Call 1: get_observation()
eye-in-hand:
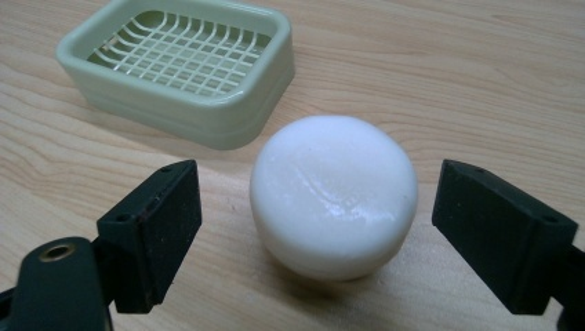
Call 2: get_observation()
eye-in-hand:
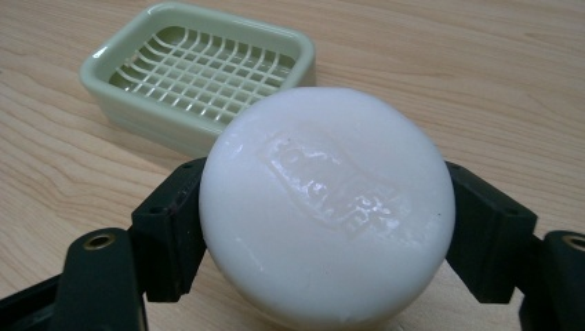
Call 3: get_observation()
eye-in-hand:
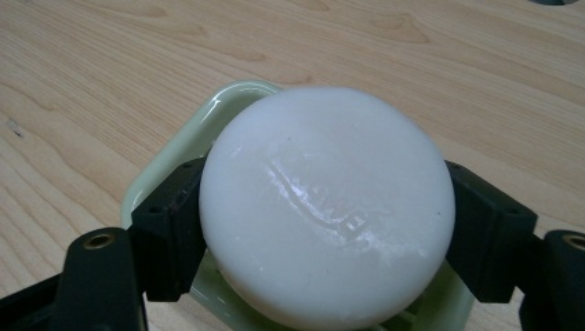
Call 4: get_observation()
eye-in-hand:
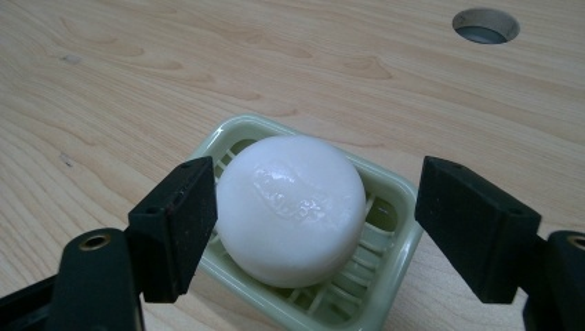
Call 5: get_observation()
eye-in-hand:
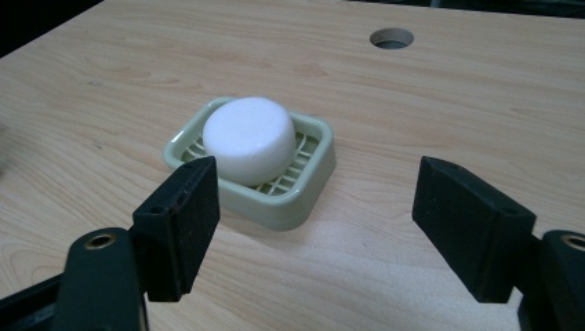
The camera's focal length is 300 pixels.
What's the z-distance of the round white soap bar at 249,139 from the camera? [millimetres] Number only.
199
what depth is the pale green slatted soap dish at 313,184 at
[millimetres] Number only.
208
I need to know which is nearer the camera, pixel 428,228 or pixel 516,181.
pixel 428,228
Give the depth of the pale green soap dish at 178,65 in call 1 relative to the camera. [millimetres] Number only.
182
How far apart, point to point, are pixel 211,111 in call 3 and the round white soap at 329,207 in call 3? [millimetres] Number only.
80
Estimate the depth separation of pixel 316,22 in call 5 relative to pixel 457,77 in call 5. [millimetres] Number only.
107
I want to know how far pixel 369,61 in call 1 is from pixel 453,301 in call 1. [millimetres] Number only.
149
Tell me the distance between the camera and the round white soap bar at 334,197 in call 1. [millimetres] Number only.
107
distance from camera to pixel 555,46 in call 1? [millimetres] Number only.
204
